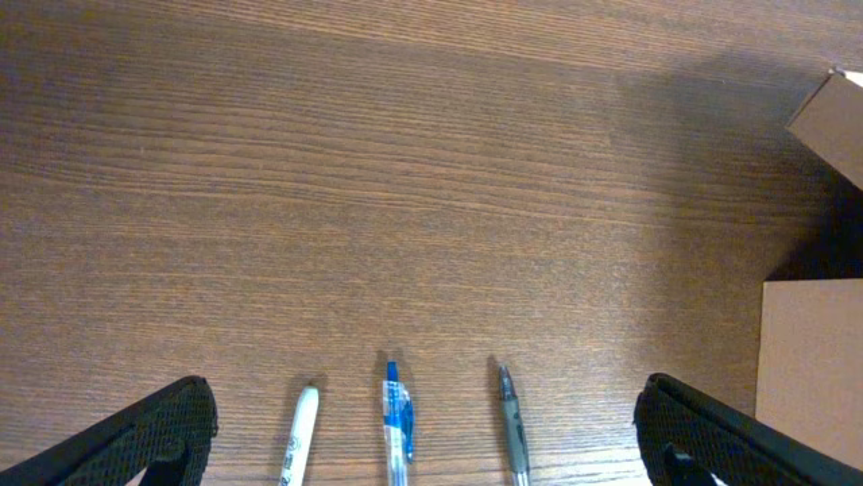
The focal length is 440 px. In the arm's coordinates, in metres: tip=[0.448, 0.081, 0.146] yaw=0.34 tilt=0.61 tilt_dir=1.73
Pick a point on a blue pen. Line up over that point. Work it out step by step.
Blue pen: pixel (397, 398)
Spot straight below the gripper: (395, 342)
Gap right in the picture ≈ 0.000 m
Gap up in the picture ≈ -0.030 m
Picture right, in the arm's axes = (cos(yaw), sin(yaw)) = (cos(0.34), sin(0.34)) = (0.943, 0.333)
Picture up, in the arm's axes = (-sin(yaw), cos(yaw)) = (-0.333, 0.943)
Move = gap right × picture right + gap up × picture up = 0.000 × (0.943, 0.333) + (-0.030) × (-0.333, 0.943) = (0.010, -0.028) m
New position = tip + move = (0.448, 0.081) + (0.010, -0.028) = (0.458, 0.053) m
Distance to move = √(0.010² + (-0.028)²) = 0.030 m
Lined up to begin with (within 0.02 m)? 0.030 ≥ 0.02, so no
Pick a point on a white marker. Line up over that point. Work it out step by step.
White marker: pixel (306, 405)
Spot straight below the gripper: (395, 342)
Gap right in the picture ≈ -0.046 m
Gap up in the picture ≈ -0.032 m
Picture right, in the arm's axes = (cos(yaw), sin(yaw)) = (cos(0.34), sin(0.34)) = (0.943, 0.333)
Picture up, in the arm's axes = (-sin(yaw), cos(yaw)) = (-0.333, 0.943)
Move = gap right × picture right + gap up × picture up = -0.046 × (0.943, 0.333) + (-0.032) × (-0.333, 0.943) = (-0.033, -0.045) m
New position = tip + move = (0.448, 0.081) + (-0.033, -0.045) = (0.415, 0.036) m
Distance to move = √((-0.033)² + (-0.045)²) = 0.056 m
Lined up to begin with (within 0.02 m)? 0.056 ≥ 0.02, so no
